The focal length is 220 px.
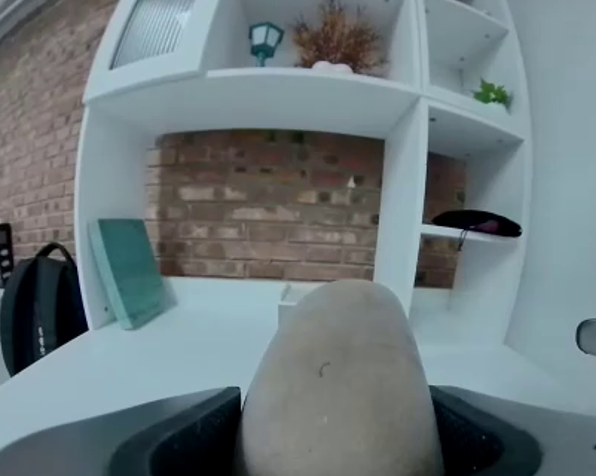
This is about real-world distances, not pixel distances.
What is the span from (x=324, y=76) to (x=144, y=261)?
0.581m

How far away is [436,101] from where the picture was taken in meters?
0.357

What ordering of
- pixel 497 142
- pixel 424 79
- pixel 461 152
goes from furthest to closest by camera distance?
pixel 461 152 → pixel 497 142 → pixel 424 79

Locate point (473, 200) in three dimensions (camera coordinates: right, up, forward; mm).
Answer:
(493, 129, 534)

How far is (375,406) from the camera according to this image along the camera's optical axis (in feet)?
0.165

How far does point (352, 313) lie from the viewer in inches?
3.57

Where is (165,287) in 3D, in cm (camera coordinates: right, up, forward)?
(-40.0, -13.6, 62.5)

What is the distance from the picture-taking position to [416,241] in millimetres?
370

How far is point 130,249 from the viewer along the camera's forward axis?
1.639 ft

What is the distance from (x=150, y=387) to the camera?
0.854 feet

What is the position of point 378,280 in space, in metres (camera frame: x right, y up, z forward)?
(0.212, -0.109, 0.560)

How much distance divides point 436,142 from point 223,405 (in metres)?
0.654

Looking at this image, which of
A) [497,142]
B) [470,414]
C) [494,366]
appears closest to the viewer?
[470,414]

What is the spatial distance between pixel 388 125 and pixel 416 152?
17.8cm

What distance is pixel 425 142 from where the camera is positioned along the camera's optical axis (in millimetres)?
364

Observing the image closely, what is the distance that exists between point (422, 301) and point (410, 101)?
1.741 ft

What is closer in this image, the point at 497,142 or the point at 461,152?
the point at 497,142

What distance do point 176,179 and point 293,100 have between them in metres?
0.451

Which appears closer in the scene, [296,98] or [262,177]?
[296,98]

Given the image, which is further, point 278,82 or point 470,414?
point 278,82

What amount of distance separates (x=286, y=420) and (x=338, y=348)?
31 mm

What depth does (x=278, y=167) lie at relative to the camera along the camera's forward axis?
683 millimetres

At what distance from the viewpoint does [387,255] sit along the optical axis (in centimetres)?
50.6
